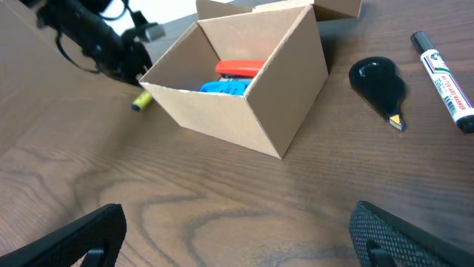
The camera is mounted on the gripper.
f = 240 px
**Question:** lateral delta fingertips to the black cap at (x=422, y=43)
(Unit: m) Answer in JSON. Count right as positive.
**Answer:** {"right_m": 0.203}

**Question:** depth from camera for the black cap at (x=422, y=43)
(Unit: m) Answer in JSON.
**Answer:** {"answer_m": 0.259}

**Question:** Gripper needs to face the black-capped marker at (x=456, y=101). What's the shift across and up/down, in m? Answer in JSON. Count right and up as positive.
**Answer:** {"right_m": 0.188, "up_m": 0.011}

**Question:** What vertical correction in the tool frame aligns the tool tip with the black cap at (x=422, y=43), in m? Answer in JSON. Positive means up.
**Answer:** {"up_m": 0.052}

**Question:** how far forward must the claw go to be level with the black-capped marker at (x=456, y=101)
(Unit: m) Answer in JSON.
**Answer:** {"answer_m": 0.125}

